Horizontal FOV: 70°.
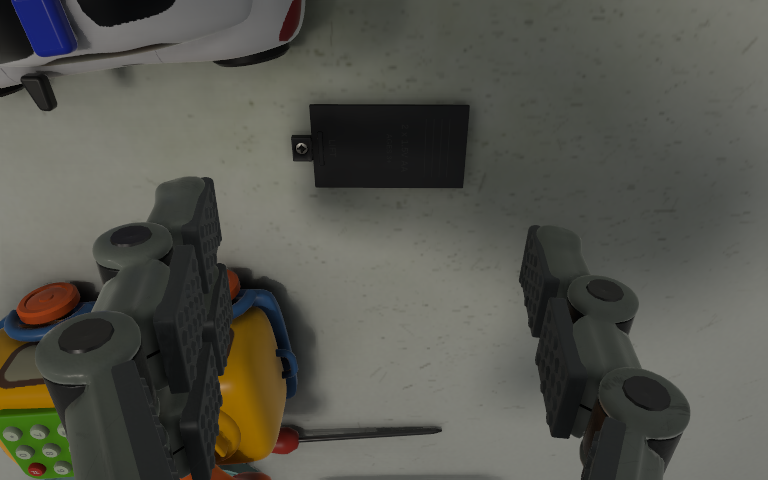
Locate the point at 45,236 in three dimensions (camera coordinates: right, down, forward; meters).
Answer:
(-0.145, -0.002, 0.235)

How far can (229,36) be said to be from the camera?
16.0 cm

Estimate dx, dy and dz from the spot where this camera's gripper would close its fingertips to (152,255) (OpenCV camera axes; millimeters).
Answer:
(-43, -3, -39)

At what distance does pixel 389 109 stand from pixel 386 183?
31 millimetres

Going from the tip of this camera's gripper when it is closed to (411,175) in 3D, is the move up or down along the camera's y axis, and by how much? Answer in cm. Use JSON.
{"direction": "up", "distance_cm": 3.2}

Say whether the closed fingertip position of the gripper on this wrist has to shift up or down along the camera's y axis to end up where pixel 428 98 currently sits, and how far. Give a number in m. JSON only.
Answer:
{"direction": "up", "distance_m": 0.059}

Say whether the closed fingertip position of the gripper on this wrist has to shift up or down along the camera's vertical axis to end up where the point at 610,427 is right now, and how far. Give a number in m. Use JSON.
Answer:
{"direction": "down", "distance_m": 0.025}

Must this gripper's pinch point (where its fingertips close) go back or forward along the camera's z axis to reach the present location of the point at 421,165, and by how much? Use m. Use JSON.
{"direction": "forward", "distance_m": 0.071}

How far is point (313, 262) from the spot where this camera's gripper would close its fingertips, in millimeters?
102

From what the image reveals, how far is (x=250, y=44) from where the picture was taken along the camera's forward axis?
16.3 centimetres

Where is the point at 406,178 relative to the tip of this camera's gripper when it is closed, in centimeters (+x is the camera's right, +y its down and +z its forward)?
(1.1, -3.1, 7.4)

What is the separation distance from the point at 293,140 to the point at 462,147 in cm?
6.5

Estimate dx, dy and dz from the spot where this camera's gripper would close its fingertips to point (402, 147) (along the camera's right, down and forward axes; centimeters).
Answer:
(0.9, -4.2, 6.7)

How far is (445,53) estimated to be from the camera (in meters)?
0.197

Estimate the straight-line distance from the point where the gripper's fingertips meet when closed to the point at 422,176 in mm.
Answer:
82

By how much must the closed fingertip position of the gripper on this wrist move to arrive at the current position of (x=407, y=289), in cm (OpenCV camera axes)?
(1.3, 1.7, 10.7)

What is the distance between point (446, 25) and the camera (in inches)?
7.55

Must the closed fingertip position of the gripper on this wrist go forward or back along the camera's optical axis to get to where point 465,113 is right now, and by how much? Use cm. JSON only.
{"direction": "forward", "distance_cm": 5.9}

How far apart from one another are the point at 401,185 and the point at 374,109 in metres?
0.033

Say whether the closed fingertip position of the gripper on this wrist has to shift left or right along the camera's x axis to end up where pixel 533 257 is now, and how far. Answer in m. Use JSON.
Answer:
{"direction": "right", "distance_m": 0.040}
